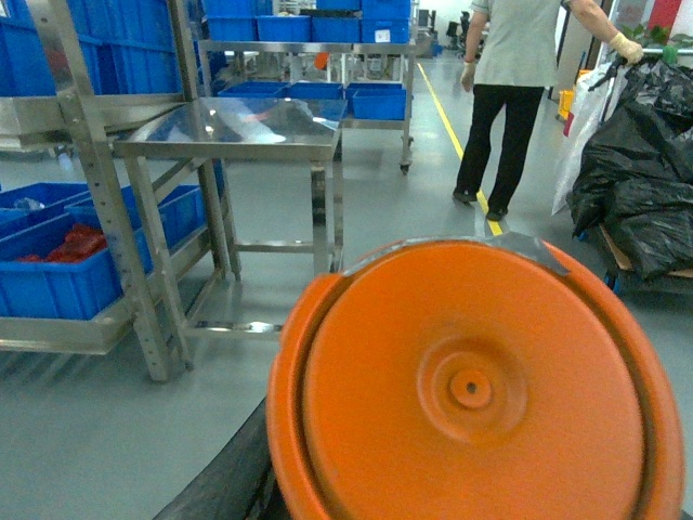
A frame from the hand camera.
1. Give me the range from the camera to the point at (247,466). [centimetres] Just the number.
7.1
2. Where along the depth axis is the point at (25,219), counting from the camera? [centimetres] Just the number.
147.2
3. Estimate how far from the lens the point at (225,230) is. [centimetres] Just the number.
180.4
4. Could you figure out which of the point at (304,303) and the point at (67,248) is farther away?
point at (67,248)
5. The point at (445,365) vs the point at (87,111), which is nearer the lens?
point at (445,365)
